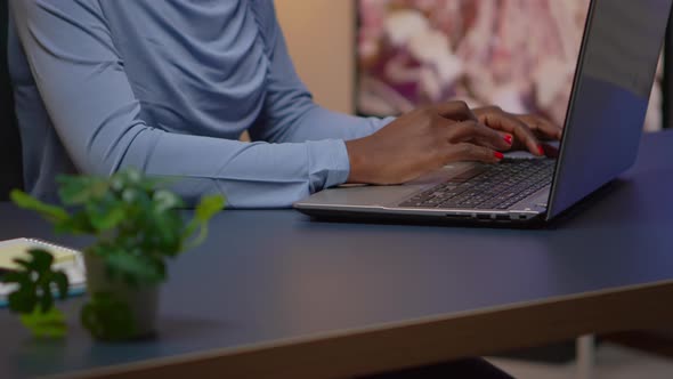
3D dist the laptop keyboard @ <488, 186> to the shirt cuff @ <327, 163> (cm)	21
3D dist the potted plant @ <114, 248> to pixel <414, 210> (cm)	51
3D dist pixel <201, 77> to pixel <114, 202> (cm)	101
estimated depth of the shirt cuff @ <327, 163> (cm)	182
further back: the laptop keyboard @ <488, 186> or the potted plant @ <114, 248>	laptop keyboard
